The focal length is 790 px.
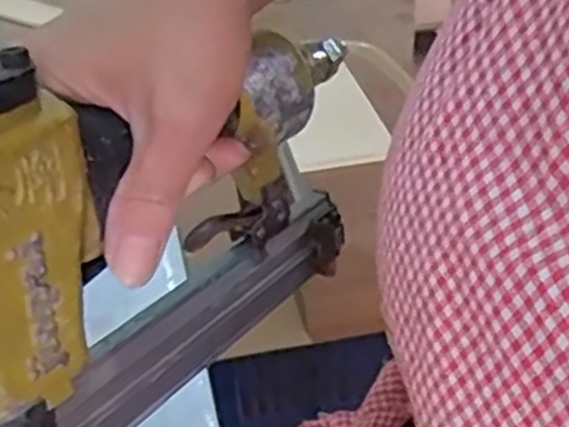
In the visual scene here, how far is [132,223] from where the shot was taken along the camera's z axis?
265mm

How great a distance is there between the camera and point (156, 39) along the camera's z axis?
0.836 ft

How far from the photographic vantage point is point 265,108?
32.3 centimetres

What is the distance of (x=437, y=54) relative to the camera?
23.2 centimetres

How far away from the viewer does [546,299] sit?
0.485 feet

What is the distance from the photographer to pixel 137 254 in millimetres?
266

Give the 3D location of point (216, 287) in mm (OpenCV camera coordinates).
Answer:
(-29, 32, 345)

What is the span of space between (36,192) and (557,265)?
0.468 ft

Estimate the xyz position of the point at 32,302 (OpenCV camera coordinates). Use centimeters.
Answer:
(-7.3, 2.6, 22.9)

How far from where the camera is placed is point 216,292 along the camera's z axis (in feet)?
1.131

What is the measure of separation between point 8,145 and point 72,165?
0.023 m

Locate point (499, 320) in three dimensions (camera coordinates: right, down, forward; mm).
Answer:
(44, 22, 161)

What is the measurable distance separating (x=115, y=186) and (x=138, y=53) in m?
0.046

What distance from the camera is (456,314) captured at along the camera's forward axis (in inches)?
6.93

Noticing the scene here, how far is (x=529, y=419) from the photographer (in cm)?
15.5

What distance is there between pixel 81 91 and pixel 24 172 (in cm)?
5.0
